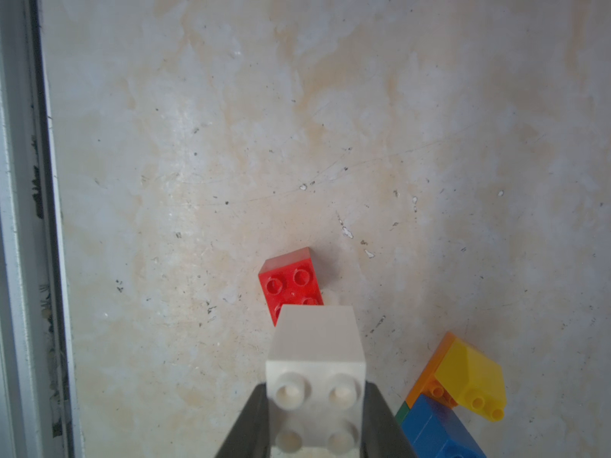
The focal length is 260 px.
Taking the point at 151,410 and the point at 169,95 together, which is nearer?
the point at 169,95

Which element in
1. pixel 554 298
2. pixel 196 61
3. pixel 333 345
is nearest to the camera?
pixel 333 345

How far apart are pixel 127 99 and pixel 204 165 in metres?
0.058

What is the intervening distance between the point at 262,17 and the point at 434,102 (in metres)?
0.120

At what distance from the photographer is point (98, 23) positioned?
16.3cm

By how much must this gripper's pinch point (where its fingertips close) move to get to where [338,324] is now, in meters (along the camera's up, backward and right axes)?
(0.019, -0.007, 0.008)

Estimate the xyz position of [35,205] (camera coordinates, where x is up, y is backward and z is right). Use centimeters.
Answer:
(1.4, -17.6, -17.5)

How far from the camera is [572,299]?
18.8 centimetres

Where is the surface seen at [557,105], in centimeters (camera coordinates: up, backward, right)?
(7.9, -17.1, 17.4)

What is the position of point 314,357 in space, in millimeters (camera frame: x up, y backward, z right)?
(-39, -82, 3)

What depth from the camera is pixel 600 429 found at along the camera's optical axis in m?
0.202

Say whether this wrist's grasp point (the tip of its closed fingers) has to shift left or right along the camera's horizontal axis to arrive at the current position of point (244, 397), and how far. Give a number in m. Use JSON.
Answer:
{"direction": "left", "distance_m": 0.051}

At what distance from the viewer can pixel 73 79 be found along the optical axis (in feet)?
0.549

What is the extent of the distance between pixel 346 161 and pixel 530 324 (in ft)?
0.616

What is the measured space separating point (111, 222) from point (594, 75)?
33.9 cm

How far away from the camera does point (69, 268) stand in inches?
7.15

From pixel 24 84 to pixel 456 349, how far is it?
0.321 m

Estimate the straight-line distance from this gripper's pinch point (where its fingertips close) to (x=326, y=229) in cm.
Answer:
10.2

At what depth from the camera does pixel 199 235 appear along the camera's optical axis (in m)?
0.180

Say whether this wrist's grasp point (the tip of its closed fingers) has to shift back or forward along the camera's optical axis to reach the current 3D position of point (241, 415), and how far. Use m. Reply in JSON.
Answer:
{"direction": "back", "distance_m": 0.018}

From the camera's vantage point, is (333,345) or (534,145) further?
(534,145)

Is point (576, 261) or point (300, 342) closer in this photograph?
point (300, 342)

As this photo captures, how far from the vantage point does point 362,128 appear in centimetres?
17.2

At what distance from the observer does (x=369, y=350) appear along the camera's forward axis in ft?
0.625

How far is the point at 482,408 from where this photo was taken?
0.503ft

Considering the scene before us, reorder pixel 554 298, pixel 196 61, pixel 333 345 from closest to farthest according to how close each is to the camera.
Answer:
pixel 333 345
pixel 196 61
pixel 554 298

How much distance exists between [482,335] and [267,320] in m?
0.166
